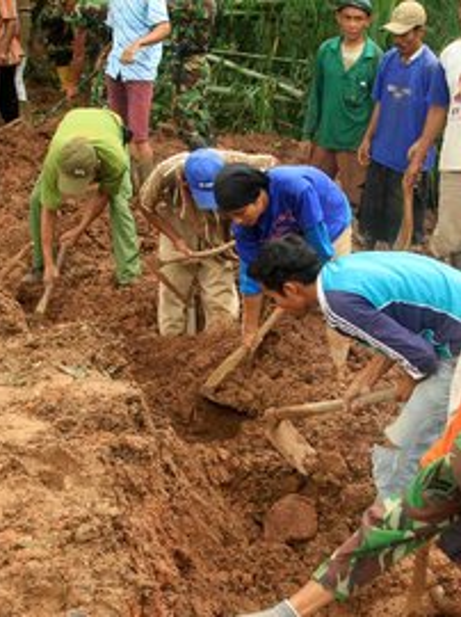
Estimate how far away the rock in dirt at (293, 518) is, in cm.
404.3
